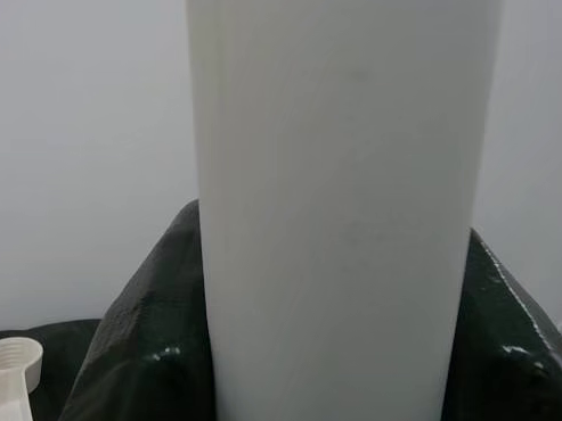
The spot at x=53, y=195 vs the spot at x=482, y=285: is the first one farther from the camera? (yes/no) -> Yes
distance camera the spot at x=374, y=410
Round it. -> 6cm
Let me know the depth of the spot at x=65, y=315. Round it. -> 54cm
